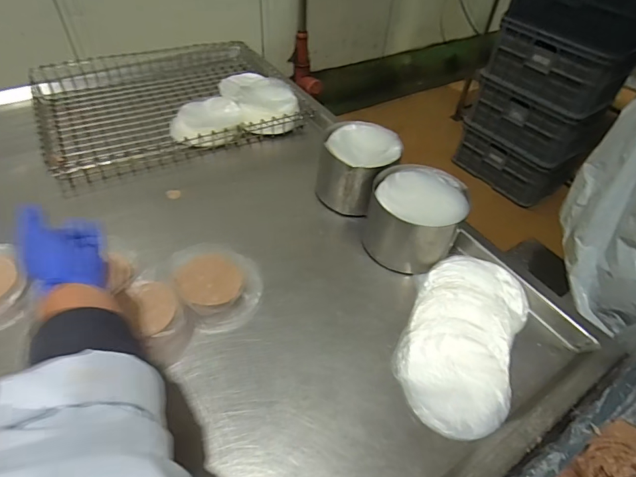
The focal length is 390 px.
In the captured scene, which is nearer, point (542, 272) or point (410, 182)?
point (410, 182)

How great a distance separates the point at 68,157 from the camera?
747 mm

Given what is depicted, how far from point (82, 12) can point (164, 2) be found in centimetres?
35.1

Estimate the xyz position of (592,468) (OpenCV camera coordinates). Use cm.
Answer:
(41.0, 34.2, 57.9)

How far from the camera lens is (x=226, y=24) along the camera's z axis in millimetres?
1986

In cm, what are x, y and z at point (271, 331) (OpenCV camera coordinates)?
(-6.2, 12.5, 53.0)

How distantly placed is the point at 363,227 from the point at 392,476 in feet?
1.199

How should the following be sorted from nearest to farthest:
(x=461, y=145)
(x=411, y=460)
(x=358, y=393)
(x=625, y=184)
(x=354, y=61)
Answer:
(x=411, y=460), (x=358, y=393), (x=625, y=184), (x=461, y=145), (x=354, y=61)

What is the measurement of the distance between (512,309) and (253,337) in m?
0.366

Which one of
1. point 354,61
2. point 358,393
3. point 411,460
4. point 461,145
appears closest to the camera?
point 411,460

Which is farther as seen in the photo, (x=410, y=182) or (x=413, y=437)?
(x=410, y=182)

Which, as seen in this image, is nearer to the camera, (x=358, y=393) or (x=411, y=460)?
(x=411, y=460)

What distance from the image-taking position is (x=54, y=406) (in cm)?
25.3

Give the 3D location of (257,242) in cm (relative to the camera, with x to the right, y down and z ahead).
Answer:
(-9.6, 0.6, 63.2)

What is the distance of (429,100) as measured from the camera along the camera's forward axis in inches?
95.83

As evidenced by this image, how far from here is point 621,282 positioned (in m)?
0.768

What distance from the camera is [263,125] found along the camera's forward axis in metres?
0.784

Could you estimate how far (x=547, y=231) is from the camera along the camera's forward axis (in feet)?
5.819

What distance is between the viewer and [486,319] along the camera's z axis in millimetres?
527

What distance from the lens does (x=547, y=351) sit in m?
0.535

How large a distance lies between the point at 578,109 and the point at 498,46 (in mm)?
423

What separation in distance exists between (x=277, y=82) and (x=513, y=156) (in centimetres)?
137.0

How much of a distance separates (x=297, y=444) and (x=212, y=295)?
0.211m
